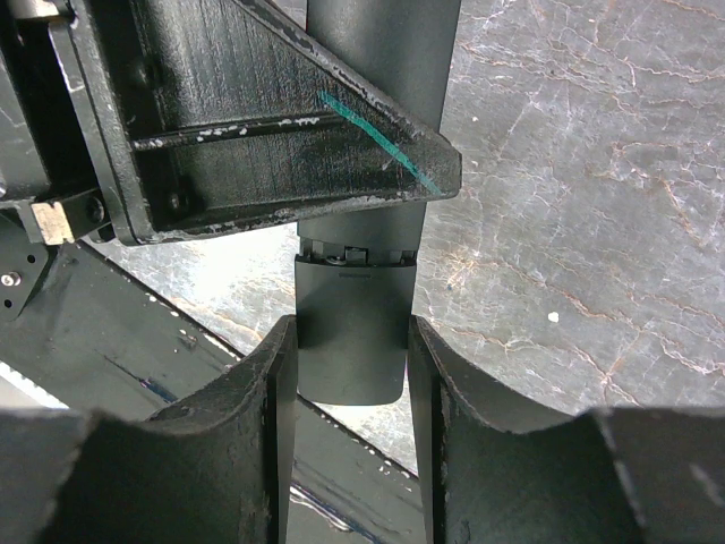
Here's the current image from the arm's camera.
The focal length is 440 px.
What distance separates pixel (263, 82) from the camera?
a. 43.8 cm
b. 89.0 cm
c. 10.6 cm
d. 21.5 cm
c.
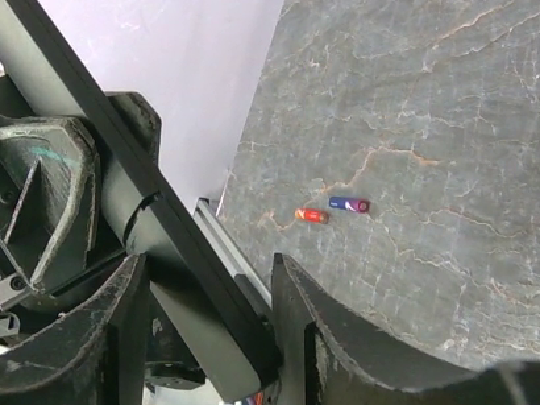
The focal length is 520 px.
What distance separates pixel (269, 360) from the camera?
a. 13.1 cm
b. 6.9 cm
a.
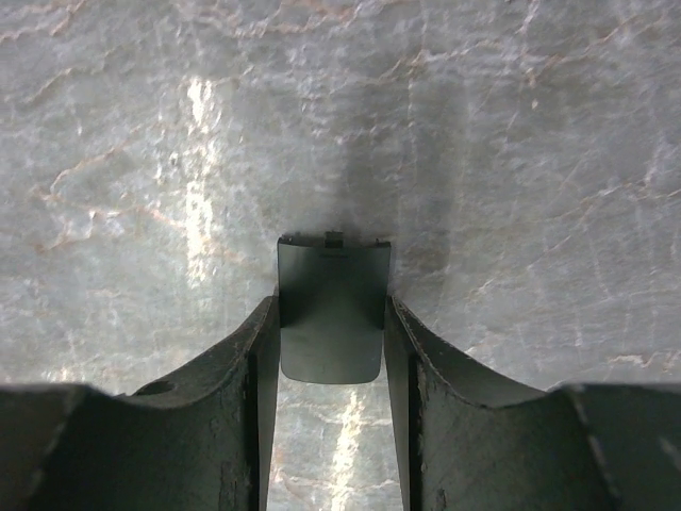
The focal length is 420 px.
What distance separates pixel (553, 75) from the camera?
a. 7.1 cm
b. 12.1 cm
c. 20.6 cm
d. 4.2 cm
b.
